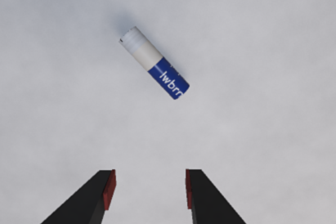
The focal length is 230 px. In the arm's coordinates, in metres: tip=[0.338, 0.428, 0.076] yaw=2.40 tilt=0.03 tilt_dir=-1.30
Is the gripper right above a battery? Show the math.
Battery: at (153, 63)
Going straight down, the gripper lands at: (161, 110)
Offset right in the picture ≈ -0.004 m
Offset up in the picture ≈ 0.046 m
Picture right, in the arm's axes = (cos(yaw), sin(yaw)) = (cos(2.40), sin(2.40)) = (-0.737, 0.675)
Picture up, in the arm's axes = (-sin(yaw), cos(yaw)) = (-0.675, -0.737)
Move = offset right * picture right + offset up * picture up = -0.004 * (-0.737, 0.675) + 0.046 * (-0.675, -0.737) = (-0.028, -0.037) m
Goal = tip + move = (0.338, 0.428) + (-0.028, -0.037) = (0.310, 0.391) m
Length of the move = sqrt((-0.028)^2 + (-0.037)^2) = 0.046 m
Lined up (within 0.02 m)? 0.046 >= 0.02, so no
